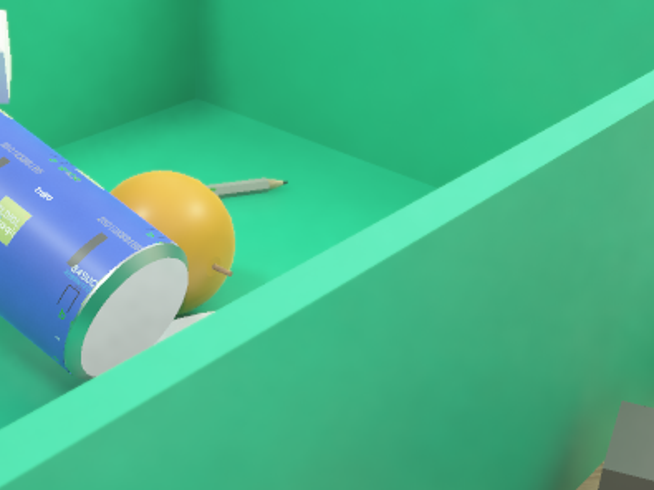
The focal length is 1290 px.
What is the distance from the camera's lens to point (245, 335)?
0.28 meters

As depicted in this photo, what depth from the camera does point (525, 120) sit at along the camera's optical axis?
70.9 cm

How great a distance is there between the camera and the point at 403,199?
745 millimetres

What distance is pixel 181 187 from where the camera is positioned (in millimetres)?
586

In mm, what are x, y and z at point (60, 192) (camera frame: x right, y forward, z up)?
(-104, 518, 20)

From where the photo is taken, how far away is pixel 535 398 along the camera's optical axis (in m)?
0.44

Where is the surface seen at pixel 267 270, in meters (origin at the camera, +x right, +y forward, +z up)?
(-0.030, 0.658, -0.013)

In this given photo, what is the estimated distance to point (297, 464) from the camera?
0.32 m

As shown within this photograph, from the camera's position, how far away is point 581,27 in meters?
0.67

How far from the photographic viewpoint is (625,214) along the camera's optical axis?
1.485ft

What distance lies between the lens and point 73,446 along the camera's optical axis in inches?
9.69

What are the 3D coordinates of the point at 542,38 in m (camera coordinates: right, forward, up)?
(0.115, 0.686, 0.110)
